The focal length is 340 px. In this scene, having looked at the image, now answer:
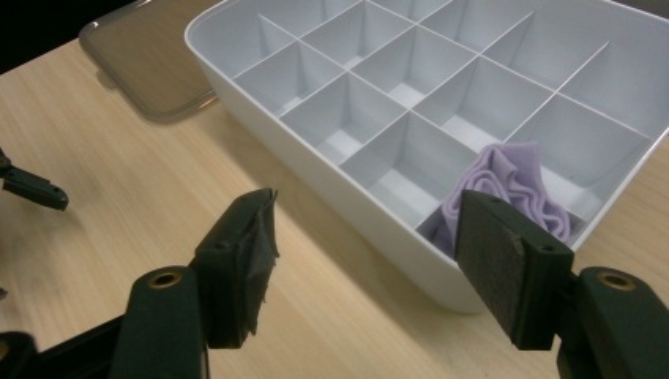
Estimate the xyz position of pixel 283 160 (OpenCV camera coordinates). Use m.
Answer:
(-0.041, -0.023, 0.277)

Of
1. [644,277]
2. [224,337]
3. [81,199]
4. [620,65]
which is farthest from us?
[81,199]

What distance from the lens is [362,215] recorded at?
206 mm

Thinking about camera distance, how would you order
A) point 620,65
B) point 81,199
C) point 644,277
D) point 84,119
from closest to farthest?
point 644,277, point 620,65, point 81,199, point 84,119

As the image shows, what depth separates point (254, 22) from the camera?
1.043 ft

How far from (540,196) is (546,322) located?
132 mm

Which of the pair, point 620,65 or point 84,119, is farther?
point 84,119

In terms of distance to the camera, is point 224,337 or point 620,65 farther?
point 620,65

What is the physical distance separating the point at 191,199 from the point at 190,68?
0.170m

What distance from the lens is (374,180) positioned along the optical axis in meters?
0.267

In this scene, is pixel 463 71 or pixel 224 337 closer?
pixel 224 337

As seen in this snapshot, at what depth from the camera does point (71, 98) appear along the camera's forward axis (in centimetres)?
36.0

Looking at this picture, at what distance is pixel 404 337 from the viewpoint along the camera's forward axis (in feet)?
0.695

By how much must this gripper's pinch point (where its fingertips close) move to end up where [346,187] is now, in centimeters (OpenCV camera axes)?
(-0.2, -0.8, 7.9)

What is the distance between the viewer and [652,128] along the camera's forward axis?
0.828 ft

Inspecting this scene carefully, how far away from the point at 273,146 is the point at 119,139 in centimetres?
16.6

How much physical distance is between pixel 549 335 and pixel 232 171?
0.855 feet

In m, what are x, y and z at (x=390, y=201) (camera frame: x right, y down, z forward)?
(0.043, 0.009, 0.260)

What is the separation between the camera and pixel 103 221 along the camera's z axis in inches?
10.85

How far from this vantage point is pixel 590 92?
0.943ft

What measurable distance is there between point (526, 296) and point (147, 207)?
0.284 metres

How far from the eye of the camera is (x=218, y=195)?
280 millimetres

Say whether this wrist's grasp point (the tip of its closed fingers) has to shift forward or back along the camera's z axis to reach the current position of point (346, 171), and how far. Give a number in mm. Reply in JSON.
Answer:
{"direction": "forward", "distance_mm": 120}

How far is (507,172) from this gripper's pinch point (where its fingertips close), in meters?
0.107

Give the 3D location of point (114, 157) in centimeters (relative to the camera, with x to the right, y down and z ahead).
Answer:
(-20.0, -2.9, 31.1)

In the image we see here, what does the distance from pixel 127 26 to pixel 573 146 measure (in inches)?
19.60

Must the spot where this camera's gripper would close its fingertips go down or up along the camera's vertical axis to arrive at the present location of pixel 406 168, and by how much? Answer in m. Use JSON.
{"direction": "up", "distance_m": 0.023}
